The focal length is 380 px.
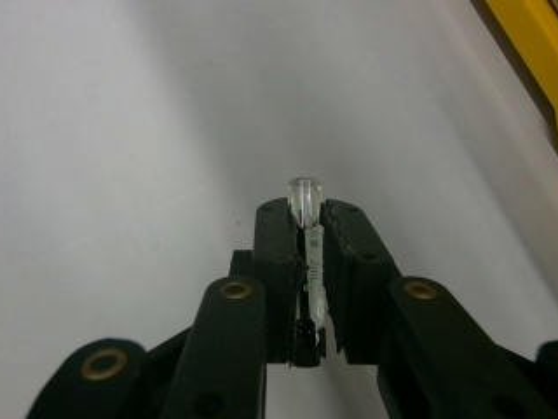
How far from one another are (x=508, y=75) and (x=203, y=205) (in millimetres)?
157

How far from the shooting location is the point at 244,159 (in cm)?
15.7

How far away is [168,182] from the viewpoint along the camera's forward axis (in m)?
0.151

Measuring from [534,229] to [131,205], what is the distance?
0.171m

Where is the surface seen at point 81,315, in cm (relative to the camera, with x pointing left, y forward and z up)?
(7.2, 13.6, -3.8)

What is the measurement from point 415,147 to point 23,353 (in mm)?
174

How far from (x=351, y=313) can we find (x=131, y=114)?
0.123m

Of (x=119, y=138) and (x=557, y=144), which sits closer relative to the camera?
(x=119, y=138)

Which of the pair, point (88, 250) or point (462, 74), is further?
point (462, 74)

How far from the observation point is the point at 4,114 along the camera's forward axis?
0.484ft

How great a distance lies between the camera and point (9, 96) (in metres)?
0.149

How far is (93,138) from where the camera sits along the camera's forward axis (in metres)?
0.150

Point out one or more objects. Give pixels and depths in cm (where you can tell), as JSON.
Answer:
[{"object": "white table sheet", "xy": [81, 131], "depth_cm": 15.0}, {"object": "small clear plastic tube", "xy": [306, 199]}]

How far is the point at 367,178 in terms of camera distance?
6.38 inches

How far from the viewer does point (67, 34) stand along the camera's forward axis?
15.8cm

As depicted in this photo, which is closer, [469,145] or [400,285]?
[400,285]

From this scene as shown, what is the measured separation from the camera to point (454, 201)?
165 millimetres

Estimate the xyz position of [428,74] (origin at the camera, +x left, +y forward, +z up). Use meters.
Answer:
(-0.070, 0.177, 0.063)
